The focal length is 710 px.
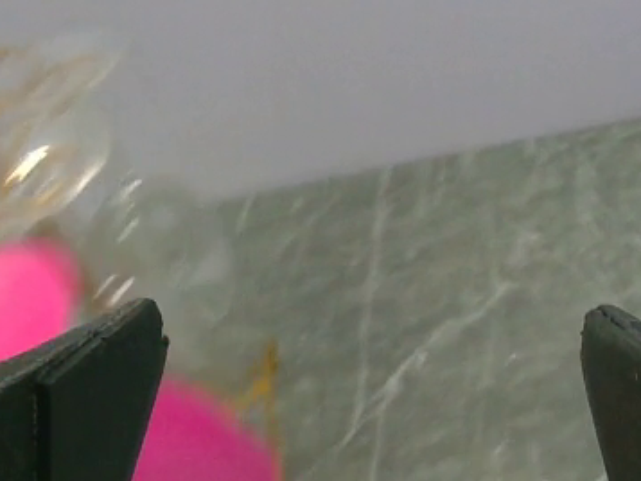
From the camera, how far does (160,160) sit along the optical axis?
0.751 meters

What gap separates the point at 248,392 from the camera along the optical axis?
0.614 metres

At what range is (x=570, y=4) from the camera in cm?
64.3

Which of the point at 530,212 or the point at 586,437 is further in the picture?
the point at 530,212

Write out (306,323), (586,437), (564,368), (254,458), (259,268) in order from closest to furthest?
(254,458)
(586,437)
(564,368)
(306,323)
(259,268)

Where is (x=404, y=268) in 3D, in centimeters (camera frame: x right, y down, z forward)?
(8.2, 2.7, 67.4)

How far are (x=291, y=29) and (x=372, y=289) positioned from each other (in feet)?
0.823

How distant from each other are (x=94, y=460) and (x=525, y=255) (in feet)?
1.919

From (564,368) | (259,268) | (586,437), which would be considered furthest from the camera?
(259,268)

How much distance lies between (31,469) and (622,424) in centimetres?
9.3

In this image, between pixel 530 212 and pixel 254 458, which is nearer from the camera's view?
pixel 254 458

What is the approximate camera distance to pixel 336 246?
71.1cm

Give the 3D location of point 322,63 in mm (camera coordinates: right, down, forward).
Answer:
(3, -169, 677)

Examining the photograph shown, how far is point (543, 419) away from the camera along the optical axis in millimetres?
545

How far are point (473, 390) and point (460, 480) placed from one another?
0.078m

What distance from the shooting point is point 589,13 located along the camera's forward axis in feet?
2.135

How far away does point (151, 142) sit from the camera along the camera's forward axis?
0.733m

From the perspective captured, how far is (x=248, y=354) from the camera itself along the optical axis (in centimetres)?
64.1

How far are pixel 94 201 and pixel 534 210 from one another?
19.80 inches

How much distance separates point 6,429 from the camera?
0.097m

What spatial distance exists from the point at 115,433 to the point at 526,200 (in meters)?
0.631

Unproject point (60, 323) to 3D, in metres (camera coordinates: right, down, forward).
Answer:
(-0.083, 0.027, 0.236)

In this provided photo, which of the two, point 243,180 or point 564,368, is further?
point 243,180
